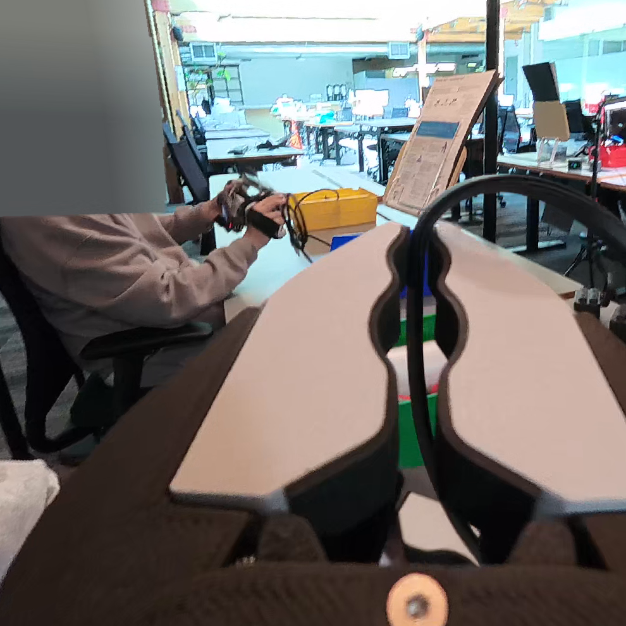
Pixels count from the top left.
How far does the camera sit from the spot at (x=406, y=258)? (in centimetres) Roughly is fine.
12 centimetres.
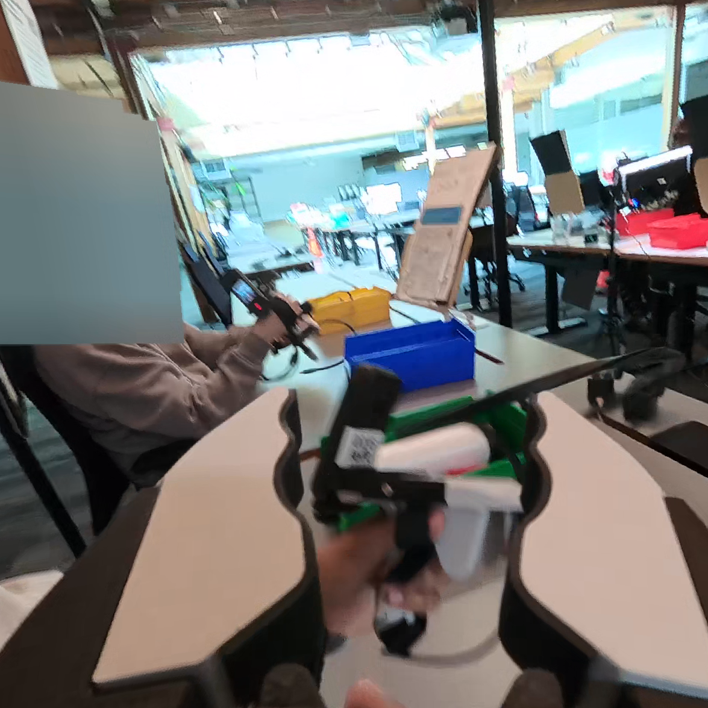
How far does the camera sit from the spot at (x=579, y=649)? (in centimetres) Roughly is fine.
6 centimetres.
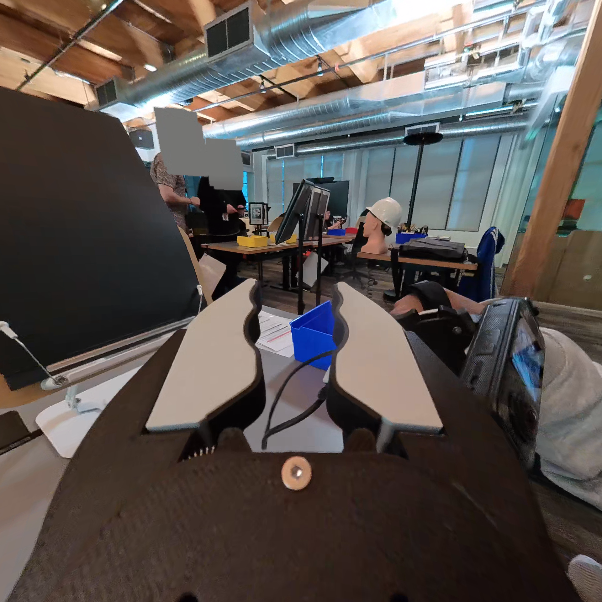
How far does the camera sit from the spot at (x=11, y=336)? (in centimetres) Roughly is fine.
30 centimetres.
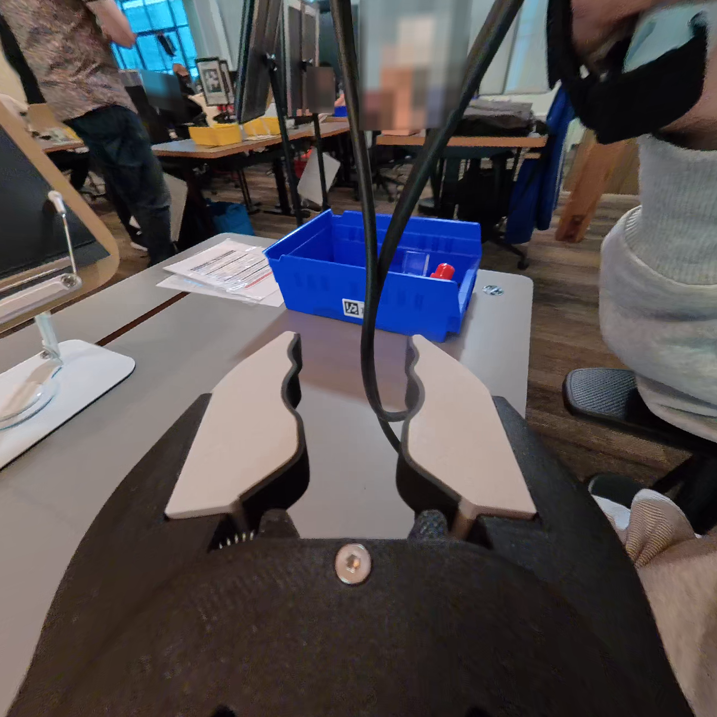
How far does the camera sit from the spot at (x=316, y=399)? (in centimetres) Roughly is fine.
36 centimetres.
